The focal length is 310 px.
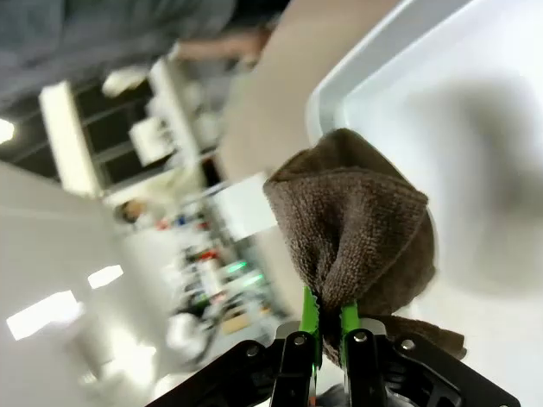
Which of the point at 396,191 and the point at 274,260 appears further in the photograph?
the point at 274,260

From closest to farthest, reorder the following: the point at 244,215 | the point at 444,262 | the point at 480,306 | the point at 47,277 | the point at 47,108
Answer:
the point at 480,306 < the point at 444,262 < the point at 244,215 < the point at 47,277 < the point at 47,108

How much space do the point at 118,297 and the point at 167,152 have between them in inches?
95.20

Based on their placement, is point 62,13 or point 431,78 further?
point 62,13

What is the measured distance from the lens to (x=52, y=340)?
1.962 m

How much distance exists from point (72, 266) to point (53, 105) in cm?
327.0

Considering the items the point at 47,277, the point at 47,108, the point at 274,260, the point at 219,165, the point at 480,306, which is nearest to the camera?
the point at 480,306

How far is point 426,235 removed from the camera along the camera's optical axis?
133 millimetres

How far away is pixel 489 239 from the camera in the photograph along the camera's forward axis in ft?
0.601

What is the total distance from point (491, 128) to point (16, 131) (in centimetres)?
613.8

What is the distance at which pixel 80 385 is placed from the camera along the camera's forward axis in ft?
6.524

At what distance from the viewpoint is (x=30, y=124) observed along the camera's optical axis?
421.1cm

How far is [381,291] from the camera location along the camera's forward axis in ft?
0.435

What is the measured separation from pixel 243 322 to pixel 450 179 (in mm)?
3391

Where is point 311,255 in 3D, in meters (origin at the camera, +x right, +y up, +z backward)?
(0.017, -0.022, -0.131)

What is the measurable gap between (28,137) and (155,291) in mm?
3595

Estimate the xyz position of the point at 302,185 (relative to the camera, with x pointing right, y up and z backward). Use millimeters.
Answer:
(13, 7, -130)

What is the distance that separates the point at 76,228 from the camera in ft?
11.600

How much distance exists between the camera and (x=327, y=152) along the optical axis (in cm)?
14.8

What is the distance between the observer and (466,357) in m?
0.241

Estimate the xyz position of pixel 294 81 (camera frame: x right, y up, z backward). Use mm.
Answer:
(27, 143, -349)

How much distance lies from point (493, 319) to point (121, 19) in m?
0.506
